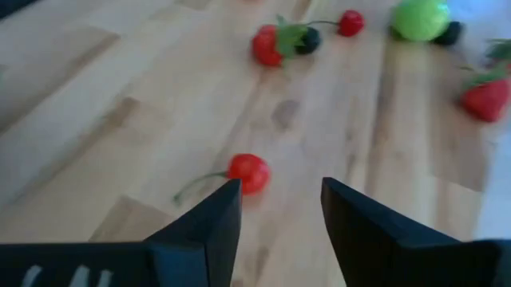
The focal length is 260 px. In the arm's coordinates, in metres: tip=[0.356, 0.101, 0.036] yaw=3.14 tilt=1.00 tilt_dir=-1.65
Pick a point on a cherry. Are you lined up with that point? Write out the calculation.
Cherry: pixel (248, 173)
Where the gripper would land if it went straight down: (269, 225)
Gap right in the picture ≈ -0.013 m
Gap up in the picture ≈ 0.022 m
Picture right, in the arm's axes = (cos(yaw), sin(yaw)) = (cos(3.14), sin(3.14)) = (-1.000, 0.002)
Picture up, in the arm's axes = (-sin(yaw), cos(yaw)) = (-0.002, -1.000)
Move = gap right * picture right + gap up * picture up = -0.013 * (-1.000, 0.002) + 0.022 * (-0.002, -1.000) = (0.013, -0.022) m
Target = tip + move = (0.356, 0.101) + (0.013, -0.022) = (0.369, 0.079) m
Length of the move = sqrt(0.013^2 + (-0.022)^2) = 0.026 m
Lined up (within 0.02 m)? 0.026 >= 0.02, so no
